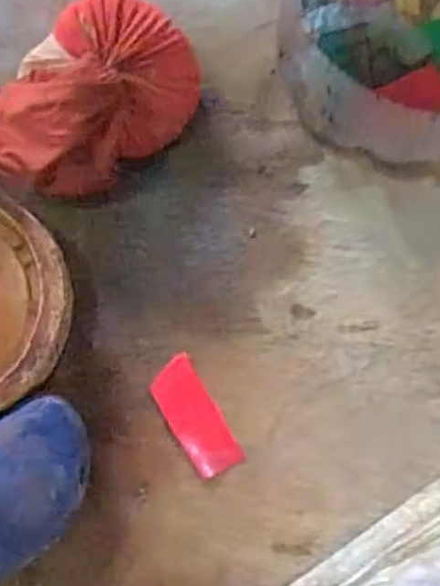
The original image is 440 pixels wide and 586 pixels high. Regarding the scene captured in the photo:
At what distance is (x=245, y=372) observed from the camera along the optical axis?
0.632 metres

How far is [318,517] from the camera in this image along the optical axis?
23.79 inches

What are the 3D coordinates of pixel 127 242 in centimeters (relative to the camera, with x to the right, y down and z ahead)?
(-9.2, -5.1, 64.7)

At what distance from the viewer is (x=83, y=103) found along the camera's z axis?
593 millimetres

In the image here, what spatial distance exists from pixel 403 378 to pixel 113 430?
275 mm

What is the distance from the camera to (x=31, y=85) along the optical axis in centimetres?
61.0

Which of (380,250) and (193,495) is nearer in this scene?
(193,495)

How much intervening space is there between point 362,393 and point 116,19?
42.8cm

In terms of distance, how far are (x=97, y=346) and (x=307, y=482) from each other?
226 mm

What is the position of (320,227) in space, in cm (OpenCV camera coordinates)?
(9.9, -6.6, 67.0)

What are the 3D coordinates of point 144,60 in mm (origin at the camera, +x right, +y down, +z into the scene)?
(-74, -228, 628)

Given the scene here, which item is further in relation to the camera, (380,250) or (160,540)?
(380,250)

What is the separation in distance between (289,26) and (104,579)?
0.581m

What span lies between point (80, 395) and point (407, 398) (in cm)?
30.3

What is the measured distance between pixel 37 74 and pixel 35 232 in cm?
15.5

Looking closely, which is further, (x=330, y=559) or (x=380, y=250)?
(x=380, y=250)

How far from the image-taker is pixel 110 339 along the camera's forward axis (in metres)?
0.622

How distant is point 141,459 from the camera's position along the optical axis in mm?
604

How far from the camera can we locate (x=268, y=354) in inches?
25.17

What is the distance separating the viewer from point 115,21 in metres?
0.620

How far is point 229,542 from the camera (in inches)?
23.29
